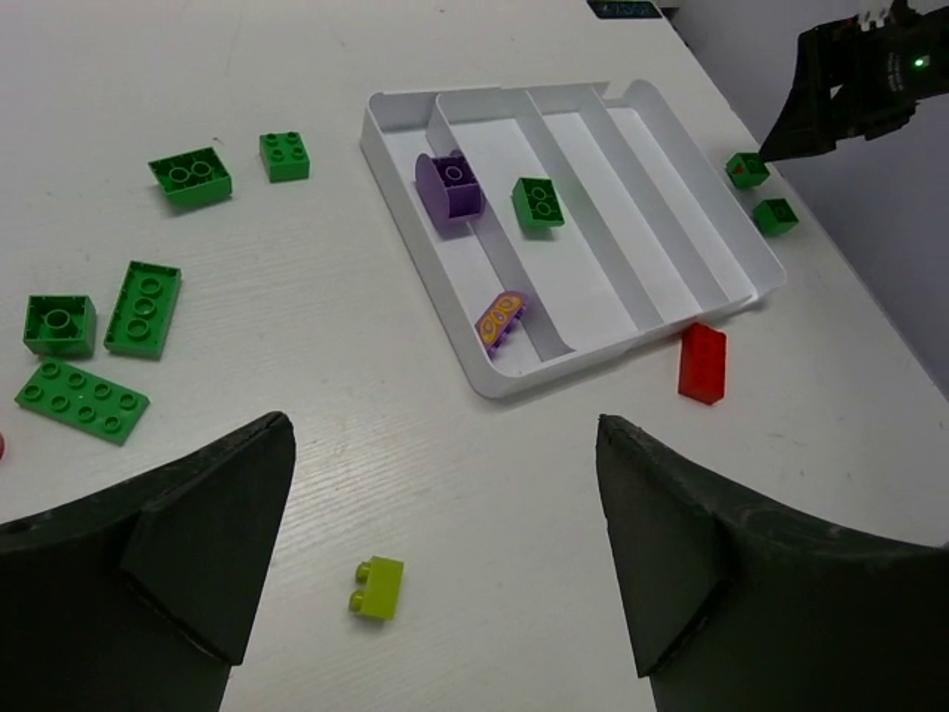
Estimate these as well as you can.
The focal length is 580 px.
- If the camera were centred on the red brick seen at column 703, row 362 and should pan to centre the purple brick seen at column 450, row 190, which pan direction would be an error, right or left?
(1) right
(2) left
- 1
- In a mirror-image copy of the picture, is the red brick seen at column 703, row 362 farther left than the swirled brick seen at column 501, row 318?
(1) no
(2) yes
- 2
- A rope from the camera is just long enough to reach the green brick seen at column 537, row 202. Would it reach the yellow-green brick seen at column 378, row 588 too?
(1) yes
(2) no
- 1
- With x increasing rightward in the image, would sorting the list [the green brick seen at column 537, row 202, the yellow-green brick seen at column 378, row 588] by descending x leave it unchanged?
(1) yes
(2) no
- 1
